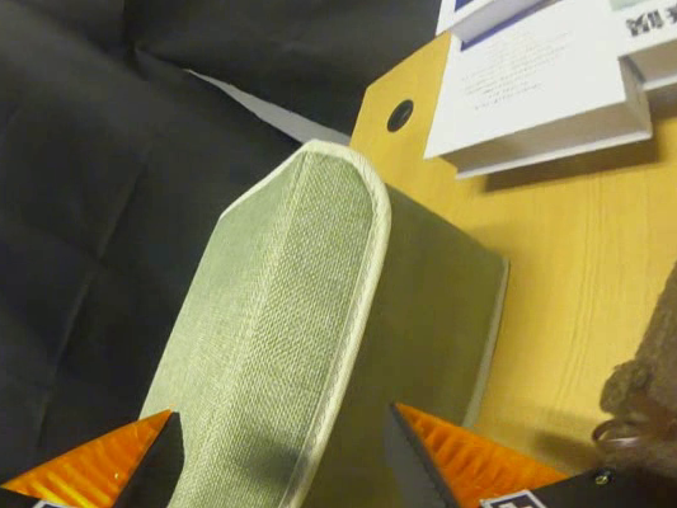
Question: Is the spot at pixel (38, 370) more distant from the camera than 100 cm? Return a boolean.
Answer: false

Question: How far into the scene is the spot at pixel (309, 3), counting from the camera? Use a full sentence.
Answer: Measured from the camera, the spot at pixel (309, 3) is 60.2 cm away.

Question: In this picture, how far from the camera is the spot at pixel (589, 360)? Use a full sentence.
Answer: The spot at pixel (589, 360) appears at a camera distance of 20.1 cm.

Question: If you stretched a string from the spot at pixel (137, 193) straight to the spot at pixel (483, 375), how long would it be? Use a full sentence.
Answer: The segment joining the spot at pixel (137, 193) and the spot at pixel (483, 375) has a length of 84.0 cm.

